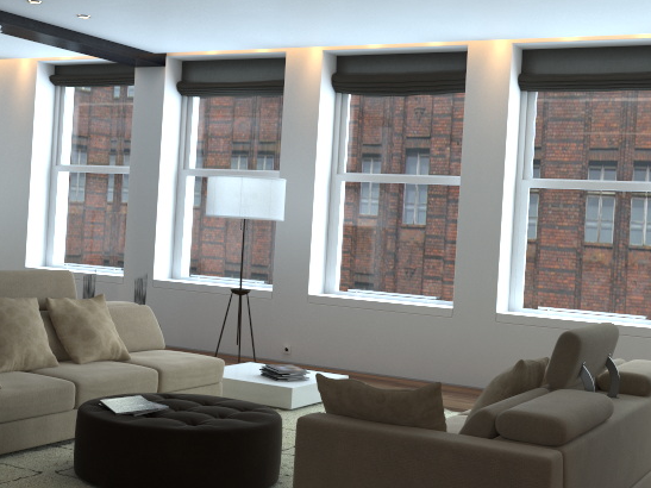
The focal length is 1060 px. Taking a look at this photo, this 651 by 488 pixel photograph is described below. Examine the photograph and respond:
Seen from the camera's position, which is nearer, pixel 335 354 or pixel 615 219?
pixel 615 219

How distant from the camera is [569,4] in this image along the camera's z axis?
751 centimetres

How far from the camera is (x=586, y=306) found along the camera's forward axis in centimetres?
920

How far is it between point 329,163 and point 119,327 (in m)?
3.69

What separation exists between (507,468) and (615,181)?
5.82m

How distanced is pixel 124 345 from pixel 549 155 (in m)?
4.39

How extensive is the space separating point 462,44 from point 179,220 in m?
3.61

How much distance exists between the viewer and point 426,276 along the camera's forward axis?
987cm

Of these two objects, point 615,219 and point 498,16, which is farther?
point 615,219

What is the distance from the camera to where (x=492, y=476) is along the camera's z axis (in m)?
3.78

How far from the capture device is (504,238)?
9270mm

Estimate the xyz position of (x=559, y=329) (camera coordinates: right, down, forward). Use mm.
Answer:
(1950, 708, 8958)

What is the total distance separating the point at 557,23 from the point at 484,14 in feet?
2.00

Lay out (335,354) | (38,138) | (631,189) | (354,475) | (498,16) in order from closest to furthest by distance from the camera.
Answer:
(354,475)
(498,16)
(631,189)
(335,354)
(38,138)

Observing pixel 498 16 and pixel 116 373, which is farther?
pixel 498 16

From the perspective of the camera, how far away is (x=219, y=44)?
32.6ft

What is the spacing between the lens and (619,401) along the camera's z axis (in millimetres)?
5095

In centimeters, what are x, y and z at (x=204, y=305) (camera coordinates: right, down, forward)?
(-122, 62, 1060)

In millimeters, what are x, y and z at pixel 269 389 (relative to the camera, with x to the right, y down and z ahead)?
(-400, 1037, 7527)

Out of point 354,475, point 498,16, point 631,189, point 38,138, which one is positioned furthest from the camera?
point 38,138

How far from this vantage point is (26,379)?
5.80 metres

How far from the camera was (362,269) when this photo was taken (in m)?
10.2

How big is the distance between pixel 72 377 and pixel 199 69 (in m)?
5.63
